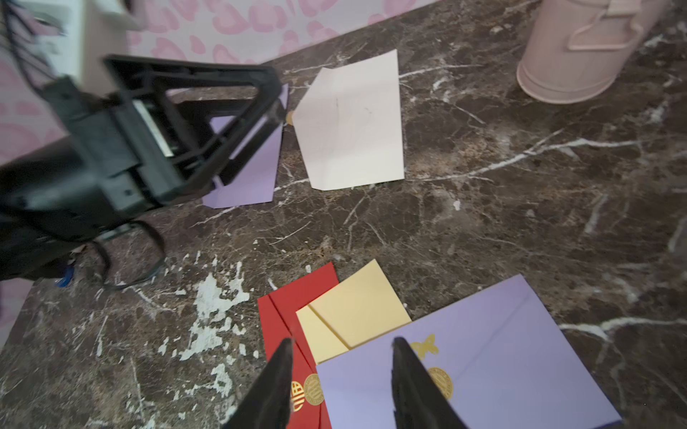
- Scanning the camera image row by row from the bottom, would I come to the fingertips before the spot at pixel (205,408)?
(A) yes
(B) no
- B
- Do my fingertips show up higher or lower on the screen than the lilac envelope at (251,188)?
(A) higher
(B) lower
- B
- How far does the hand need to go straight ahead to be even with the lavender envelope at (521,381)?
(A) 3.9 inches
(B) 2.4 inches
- B
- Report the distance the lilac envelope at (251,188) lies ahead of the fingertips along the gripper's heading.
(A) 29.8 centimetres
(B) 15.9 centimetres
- A
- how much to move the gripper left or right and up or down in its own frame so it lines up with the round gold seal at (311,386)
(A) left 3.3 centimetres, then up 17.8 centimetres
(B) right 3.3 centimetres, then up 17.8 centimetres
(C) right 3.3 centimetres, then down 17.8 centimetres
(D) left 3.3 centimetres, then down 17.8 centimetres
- D
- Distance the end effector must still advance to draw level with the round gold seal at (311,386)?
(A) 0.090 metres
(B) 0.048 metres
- A
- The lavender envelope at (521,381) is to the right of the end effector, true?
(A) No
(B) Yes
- B
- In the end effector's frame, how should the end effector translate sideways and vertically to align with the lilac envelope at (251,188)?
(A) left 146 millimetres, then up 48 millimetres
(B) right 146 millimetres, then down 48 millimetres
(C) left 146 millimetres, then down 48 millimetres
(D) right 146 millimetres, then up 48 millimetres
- C
